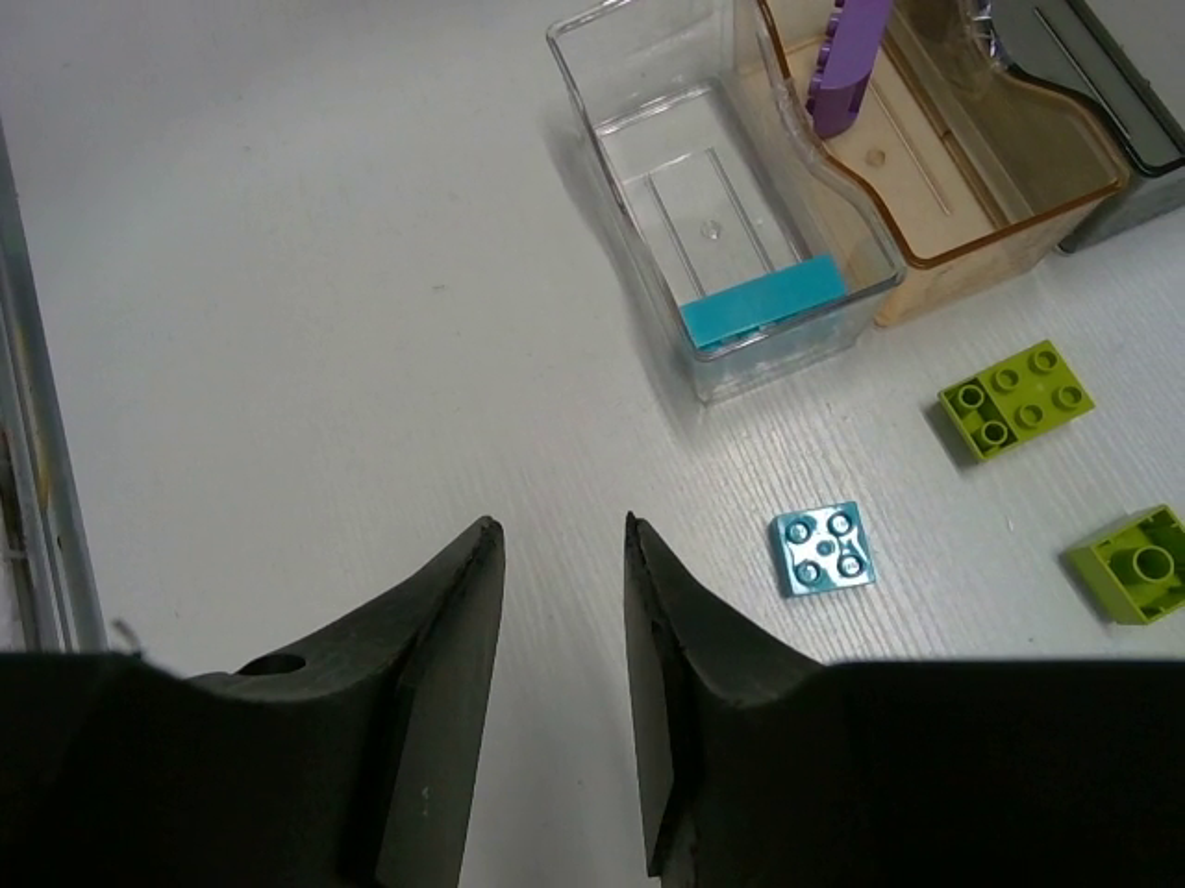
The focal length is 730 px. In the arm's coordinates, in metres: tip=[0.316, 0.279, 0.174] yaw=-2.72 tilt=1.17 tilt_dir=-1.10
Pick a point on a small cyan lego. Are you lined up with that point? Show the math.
Small cyan lego: pixel (821, 544)
Where the gripper would land if it went straight down: (627, 599)
Offset right in the picture ≈ 0.076 m
Offset up in the picture ≈ 0.018 m
Picture right, in the arm's axes = (cos(yaw), sin(yaw)) = (cos(-2.72), sin(-2.72)) = (-0.912, -0.409)
Picture up, in the arm's axes = (-sin(yaw), cos(yaw)) = (0.409, -0.912)
Move = offset right × picture right + offset up × picture up = 0.076 × (-0.912, -0.409) + 0.018 × (0.409, -0.912) = (-0.062, -0.048) m
New position = tip + move = (0.316, 0.279) + (-0.062, -0.048) = (0.254, 0.231) m
Length of the move = √((-0.062)² + (-0.048)²) = 0.078 m
Lined up (within 0.02 m)? 0.078 ≥ 0.02, so no
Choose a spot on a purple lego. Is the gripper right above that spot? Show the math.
Purple lego: pixel (828, 91)
Where the gripper would land if it went straight down: (627, 599)
Offset right in the picture ≈ 0.091 m
Offset up in the picture ≈ 0.206 m
Picture right, in the arm's axes = (cos(yaw), sin(yaw)) = (cos(-2.72), sin(-2.72)) = (-0.912, -0.409)
Picture up, in the arm's axes = (-sin(yaw), cos(yaw)) = (0.409, -0.912)
Move = offset right × picture right + offset up × picture up = 0.091 × (-0.912, -0.409) + 0.206 × (0.409, -0.912) = (0.001, -0.225) m
New position = tip + move = (0.316, 0.279) + (0.001, -0.225) = (0.317, 0.054) m
Length of the move = √(0.001² + (-0.225)²) = 0.225 m
Lined up (within 0.02 m)? 0.225 ≥ 0.02, so no
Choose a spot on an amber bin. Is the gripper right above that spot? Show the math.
Amber bin: pixel (982, 165)
Where the gripper would land if it went straight down: (627, 599)
Offset right in the picture ≈ 0.160 m
Offset up in the picture ≈ 0.185 m
Picture right, in the arm's axes = (cos(yaw), sin(yaw)) = (cos(-2.72), sin(-2.72)) = (-0.912, -0.409)
Picture up, in the arm's axes = (-sin(yaw), cos(yaw)) = (0.409, -0.912)
Move = offset right × picture right + offset up × picture up = 0.160 × (-0.912, -0.409) + 0.185 × (0.409, -0.912) = (-0.070, -0.234) m
New position = tip + move = (0.316, 0.279) + (-0.070, -0.234) = (0.246, 0.045) m
Length of the move = √((-0.070)² + (-0.234)²) = 0.244 m
Lined up (within 0.02 m)? 0.244 ≥ 0.02, so no
